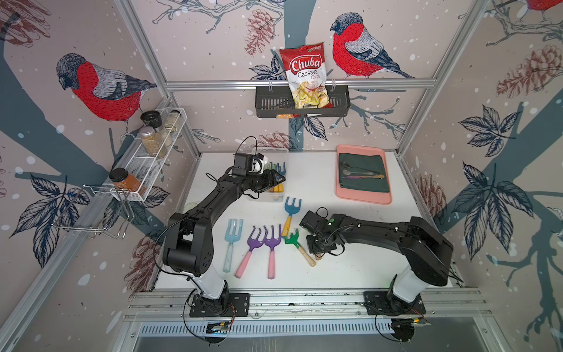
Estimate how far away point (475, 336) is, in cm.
70.5
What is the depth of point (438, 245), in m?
0.473
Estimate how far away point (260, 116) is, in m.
0.931
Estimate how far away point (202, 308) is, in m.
0.738
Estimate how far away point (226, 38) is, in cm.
83.4
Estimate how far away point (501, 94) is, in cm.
67.3
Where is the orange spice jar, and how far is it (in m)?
(120, 178), 0.599 m
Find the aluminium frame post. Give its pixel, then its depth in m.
(147, 39), 0.815 m
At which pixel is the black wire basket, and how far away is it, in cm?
(269, 100), 96.2 cm
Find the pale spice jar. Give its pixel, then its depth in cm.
(171, 122), 85.8 cm
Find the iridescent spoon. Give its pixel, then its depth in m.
(381, 176), 1.108 m
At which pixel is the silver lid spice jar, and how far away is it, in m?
(156, 146), 0.742 m
